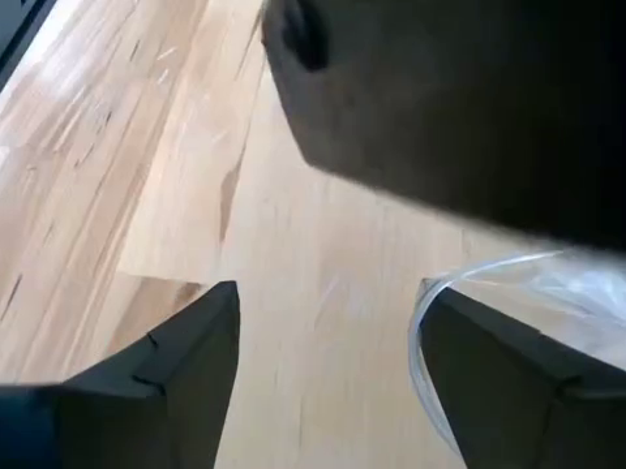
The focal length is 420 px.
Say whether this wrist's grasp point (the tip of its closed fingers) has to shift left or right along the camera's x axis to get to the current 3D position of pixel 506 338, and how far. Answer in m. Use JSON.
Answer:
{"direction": "right", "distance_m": 0.028}

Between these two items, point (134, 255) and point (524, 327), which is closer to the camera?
point (524, 327)

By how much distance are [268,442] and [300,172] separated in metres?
0.12

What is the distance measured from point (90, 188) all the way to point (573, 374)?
0.661 ft

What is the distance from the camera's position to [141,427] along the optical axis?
4.9 cm

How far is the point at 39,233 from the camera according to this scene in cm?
18.5

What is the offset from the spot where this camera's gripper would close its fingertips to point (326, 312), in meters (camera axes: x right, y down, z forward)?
(0.000, 0.014, 0.064)

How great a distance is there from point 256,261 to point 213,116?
0.284 ft

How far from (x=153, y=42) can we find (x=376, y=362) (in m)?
0.22

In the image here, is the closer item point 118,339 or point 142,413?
point 142,413

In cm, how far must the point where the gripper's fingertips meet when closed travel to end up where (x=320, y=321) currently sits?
6.4

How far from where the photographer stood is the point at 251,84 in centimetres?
23.0

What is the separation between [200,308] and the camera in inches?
3.33

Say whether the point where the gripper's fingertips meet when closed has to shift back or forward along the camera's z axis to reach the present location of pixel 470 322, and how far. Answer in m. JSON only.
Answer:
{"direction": "back", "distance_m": 0.028}

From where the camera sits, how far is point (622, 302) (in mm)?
182

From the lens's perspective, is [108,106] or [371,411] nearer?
[371,411]

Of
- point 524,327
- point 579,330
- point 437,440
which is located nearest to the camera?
point 524,327

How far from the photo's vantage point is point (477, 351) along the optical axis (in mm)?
79

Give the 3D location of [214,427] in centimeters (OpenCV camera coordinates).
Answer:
(-1.9, 3.7, 8.0)

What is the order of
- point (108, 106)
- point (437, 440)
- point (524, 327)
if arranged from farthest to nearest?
point (108, 106) > point (437, 440) > point (524, 327)

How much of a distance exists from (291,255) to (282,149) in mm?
58

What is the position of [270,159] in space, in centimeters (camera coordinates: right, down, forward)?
(-2.1, -3.7, 20.7)

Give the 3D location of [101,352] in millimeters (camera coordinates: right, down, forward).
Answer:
(-84, 47, 163)

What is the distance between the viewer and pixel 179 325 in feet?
0.25

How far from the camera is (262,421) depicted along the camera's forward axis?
0.15 meters

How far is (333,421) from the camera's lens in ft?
0.51

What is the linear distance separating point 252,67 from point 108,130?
8.5 cm
